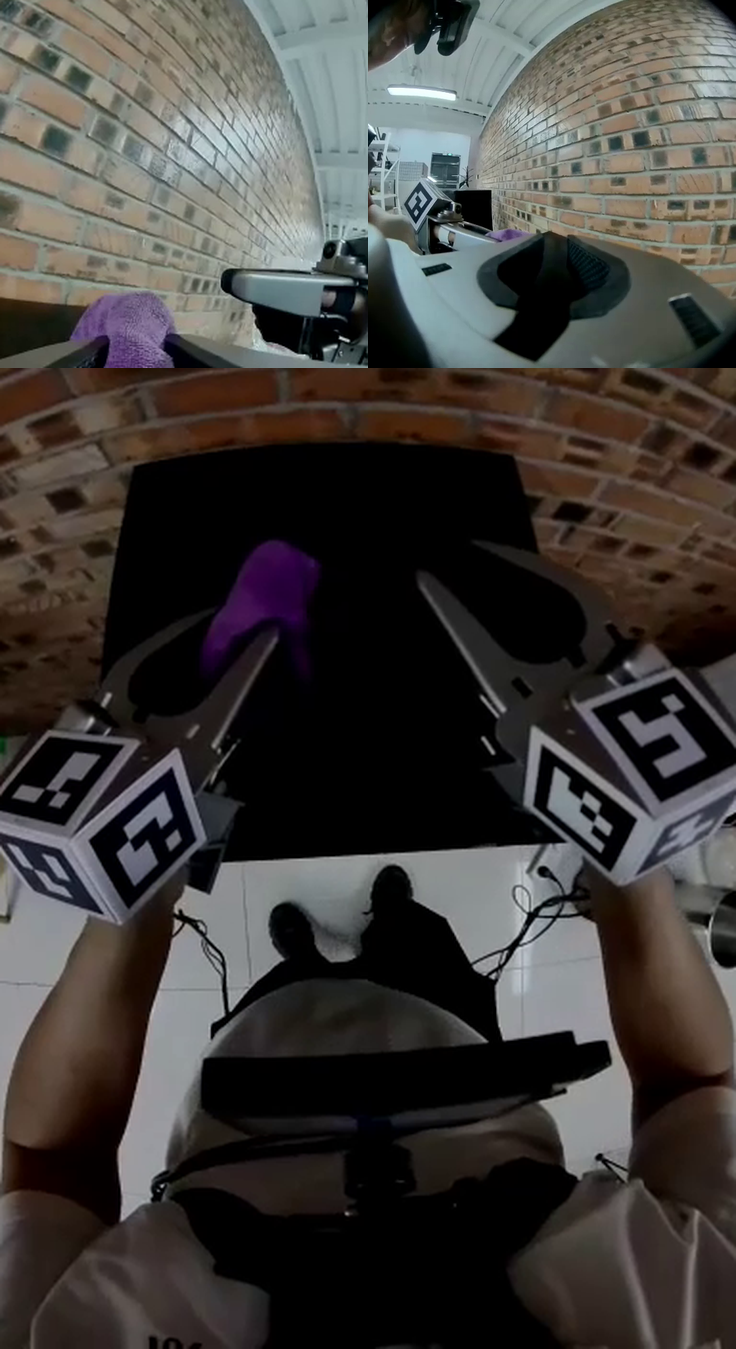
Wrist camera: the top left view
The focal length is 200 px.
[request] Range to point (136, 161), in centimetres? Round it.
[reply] Roughly 41 cm.
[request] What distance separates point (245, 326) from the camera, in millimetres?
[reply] Roughly 959 mm.
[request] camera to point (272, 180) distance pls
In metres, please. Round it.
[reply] Roughly 1.08 m.
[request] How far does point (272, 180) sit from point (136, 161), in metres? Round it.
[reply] Roughly 0.87 m.
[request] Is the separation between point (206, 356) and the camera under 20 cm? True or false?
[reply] True.
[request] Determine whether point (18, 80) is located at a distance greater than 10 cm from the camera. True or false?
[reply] True.
